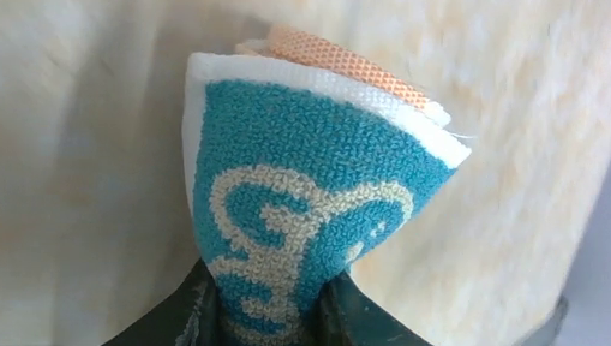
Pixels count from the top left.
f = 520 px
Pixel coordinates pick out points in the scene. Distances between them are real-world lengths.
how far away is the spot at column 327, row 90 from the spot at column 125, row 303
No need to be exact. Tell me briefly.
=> approx 3 inches
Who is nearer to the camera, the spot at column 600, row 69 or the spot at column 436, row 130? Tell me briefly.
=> The nearer one is the spot at column 436, row 130.
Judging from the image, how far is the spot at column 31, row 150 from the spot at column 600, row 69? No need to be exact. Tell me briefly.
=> Just about 19 inches.
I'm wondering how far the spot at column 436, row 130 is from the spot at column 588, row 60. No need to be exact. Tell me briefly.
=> Somewhere around 15 inches.
